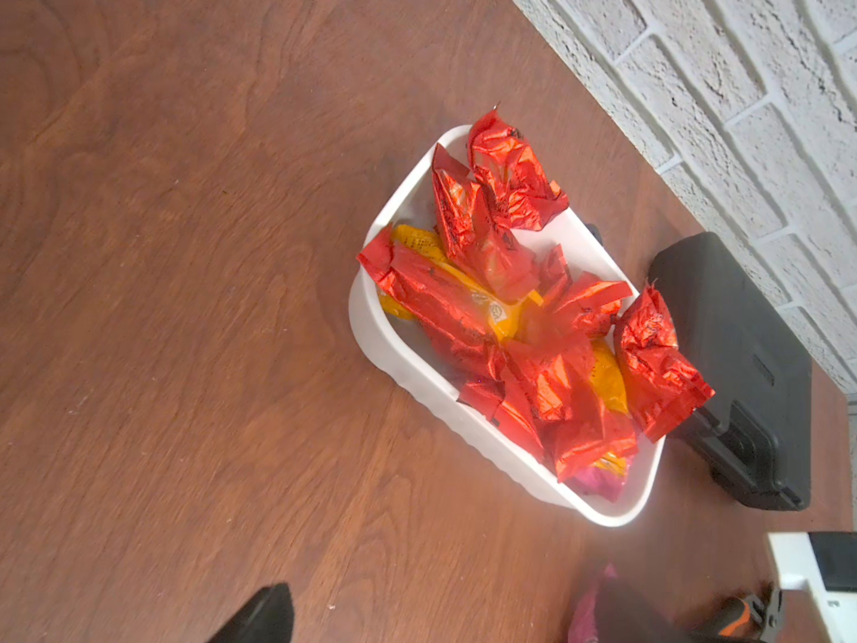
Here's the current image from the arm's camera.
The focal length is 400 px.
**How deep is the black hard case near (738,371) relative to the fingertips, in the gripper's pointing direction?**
The black hard case near (738,371) is 27.0 centimetres ahead.

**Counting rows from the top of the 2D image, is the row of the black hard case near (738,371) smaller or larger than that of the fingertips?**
The row number is smaller for the black hard case near (738,371).

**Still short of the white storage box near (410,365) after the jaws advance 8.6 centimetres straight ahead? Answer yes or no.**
Yes.

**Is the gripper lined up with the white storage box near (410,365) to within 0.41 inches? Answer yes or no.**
No.

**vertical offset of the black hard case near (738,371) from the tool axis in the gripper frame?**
For the arm to point straight at the black hard case near (738,371), its up/down shift in gripper coordinates is 8.5 centimetres down.

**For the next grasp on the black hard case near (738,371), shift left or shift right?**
From what I can see, right.

